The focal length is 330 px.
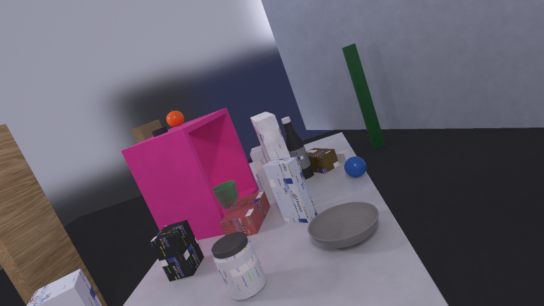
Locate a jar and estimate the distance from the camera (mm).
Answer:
[238,266], 618 mm

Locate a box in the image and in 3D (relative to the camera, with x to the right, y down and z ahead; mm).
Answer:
[290,190], at (48, 96, 841)

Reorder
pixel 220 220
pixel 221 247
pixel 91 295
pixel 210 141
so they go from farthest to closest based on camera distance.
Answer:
pixel 210 141 → pixel 220 220 → pixel 221 247 → pixel 91 295

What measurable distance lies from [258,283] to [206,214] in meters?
0.38

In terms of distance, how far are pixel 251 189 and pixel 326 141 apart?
0.53 meters

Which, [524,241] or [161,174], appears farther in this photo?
[524,241]

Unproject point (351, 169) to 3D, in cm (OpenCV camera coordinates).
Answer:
(24.2, 4.9, 98.9)

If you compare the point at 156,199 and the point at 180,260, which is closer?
the point at 180,260

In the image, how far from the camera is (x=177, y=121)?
1.16 metres

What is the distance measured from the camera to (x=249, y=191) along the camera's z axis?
1.23 m

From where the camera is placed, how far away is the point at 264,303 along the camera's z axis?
1.995ft

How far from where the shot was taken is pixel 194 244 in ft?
2.79

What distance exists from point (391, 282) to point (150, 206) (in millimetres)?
745

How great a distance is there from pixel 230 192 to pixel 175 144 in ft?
0.92

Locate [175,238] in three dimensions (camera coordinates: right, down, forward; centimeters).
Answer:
(-23.2, 20.6, 78.2)

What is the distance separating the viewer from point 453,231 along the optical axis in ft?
6.11

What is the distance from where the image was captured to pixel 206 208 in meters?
0.96

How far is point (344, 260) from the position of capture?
0.64 meters

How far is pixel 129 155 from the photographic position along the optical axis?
971 mm
